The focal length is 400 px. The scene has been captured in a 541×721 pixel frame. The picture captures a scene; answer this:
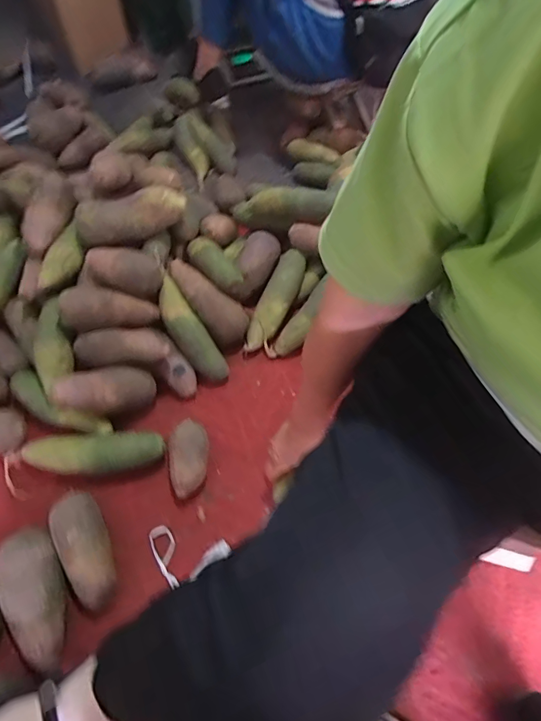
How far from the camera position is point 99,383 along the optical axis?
614mm

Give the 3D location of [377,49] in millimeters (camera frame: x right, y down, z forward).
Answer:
(222, -646, 830)

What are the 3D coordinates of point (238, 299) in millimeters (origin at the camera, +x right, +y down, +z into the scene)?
(-61, -117, 768)

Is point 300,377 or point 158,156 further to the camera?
point 158,156

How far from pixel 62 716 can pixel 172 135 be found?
1.19m

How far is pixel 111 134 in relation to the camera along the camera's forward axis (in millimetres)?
1171

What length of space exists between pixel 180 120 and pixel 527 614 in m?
1.29

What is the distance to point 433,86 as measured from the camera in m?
0.19

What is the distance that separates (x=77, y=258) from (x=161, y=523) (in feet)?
1.59

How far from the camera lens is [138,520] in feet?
1.97

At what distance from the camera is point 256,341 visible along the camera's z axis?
74.7 cm

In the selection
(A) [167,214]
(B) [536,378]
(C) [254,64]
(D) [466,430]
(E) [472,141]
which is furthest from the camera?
(C) [254,64]

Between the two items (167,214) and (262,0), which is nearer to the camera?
(167,214)

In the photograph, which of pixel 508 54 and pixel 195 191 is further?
pixel 195 191

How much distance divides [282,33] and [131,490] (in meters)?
1.01

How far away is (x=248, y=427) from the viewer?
2.250ft

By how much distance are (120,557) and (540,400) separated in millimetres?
559

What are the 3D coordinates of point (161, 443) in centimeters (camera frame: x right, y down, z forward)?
(-17.0, 13.0, 62.3)

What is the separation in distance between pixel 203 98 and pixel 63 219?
65.9cm

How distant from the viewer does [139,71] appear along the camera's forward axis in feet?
4.43

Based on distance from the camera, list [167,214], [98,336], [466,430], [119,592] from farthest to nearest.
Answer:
[167,214] > [98,336] > [119,592] > [466,430]

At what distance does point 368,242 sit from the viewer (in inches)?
12.26

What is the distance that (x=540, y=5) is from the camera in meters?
0.15
